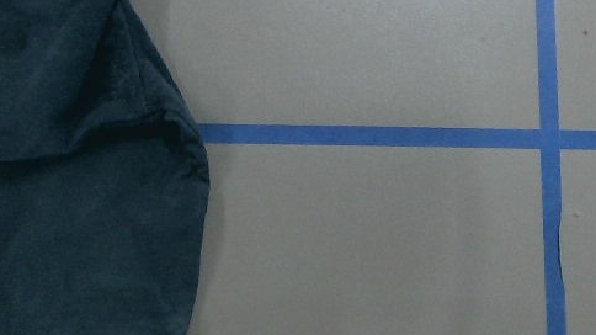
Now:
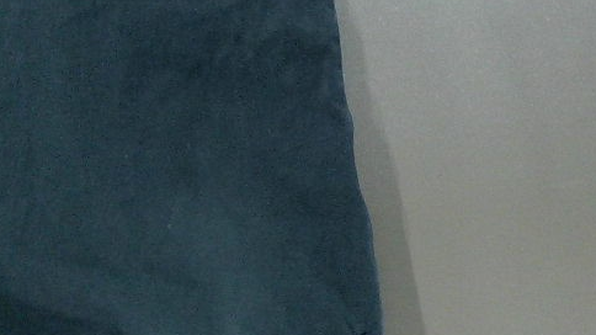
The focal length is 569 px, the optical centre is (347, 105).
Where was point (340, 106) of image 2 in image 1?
out of view
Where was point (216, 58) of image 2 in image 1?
out of view
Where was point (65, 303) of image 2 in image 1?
out of view
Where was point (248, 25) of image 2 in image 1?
out of view
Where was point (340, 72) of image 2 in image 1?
out of view
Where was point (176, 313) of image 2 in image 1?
out of view
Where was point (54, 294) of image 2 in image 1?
out of view
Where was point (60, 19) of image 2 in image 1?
out of view
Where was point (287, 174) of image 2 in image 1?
out of view
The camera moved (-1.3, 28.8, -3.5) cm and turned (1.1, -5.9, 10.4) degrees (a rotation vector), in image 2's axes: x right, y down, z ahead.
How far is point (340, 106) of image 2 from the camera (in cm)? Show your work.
In image 1: out of view, so can't triangulate
Estimated depth ≈ 26.6 cm
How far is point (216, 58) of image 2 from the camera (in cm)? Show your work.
In image 1: out of view, so can't triangulate
Estimated depth ≈ 28.3 cm
